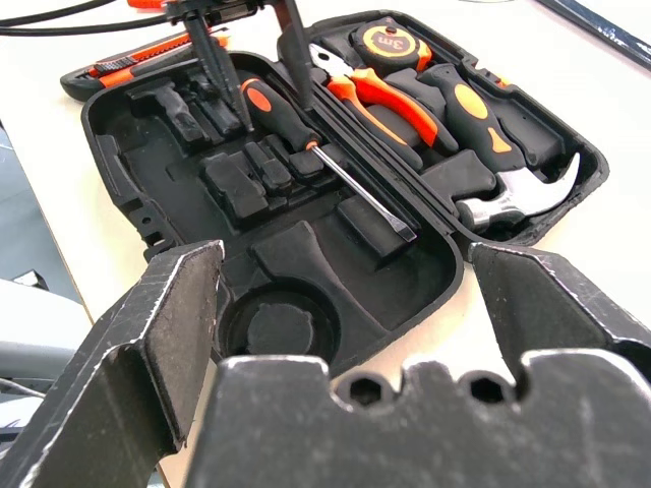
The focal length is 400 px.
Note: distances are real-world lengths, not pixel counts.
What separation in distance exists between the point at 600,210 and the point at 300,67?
22.6 cm

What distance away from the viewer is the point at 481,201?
9.75 inches

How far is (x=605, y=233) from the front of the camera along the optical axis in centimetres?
26.8

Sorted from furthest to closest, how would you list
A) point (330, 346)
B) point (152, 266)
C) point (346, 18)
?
point (346, 18), point (330, 346), point (152, 266)

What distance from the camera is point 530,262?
0.076 m

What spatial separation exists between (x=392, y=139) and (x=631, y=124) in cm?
22.5

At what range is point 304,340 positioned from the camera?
195mm

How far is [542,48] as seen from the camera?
40.1cm

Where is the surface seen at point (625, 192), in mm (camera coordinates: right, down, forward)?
(218, -35, 290)

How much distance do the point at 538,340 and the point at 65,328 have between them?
471 millimetres

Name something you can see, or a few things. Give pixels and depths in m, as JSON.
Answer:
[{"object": "tape measure", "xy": [385, 43], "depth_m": 0.331}, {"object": "hammer", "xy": [514, 198], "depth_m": 0.252}]

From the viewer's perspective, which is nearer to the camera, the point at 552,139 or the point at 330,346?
the point at 330,346

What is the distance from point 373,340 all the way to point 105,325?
0.478ft

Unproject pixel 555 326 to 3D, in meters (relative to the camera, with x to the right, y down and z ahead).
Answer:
(0.040, 0.015, 0.069)

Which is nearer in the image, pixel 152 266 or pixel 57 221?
pixel 152 266

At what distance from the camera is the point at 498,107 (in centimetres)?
30.2

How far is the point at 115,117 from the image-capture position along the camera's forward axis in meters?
0.277

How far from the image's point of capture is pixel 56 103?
1.009 ft
